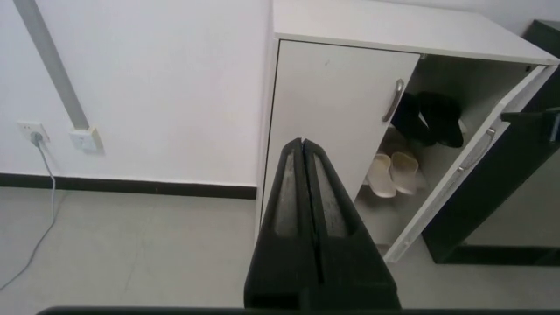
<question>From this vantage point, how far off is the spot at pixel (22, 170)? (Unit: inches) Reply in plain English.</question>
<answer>In this image, the depth of the spot at pixel (22, 170) is roughly 34 in.</answer>
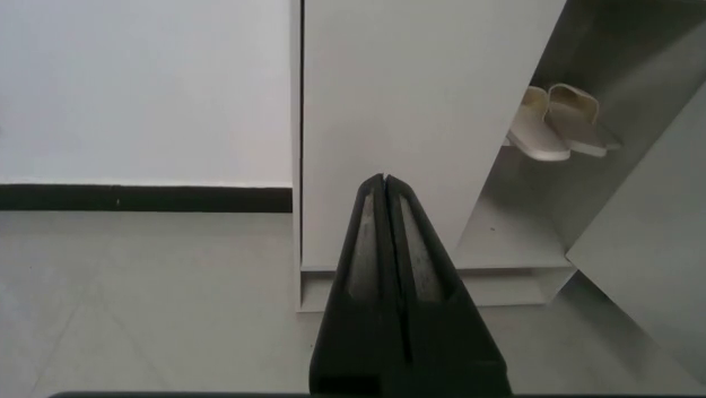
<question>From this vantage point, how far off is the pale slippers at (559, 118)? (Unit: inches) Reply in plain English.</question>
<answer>In this image, the depth of the pale slippers at (559, 118) is roughly 18 in.</answer>
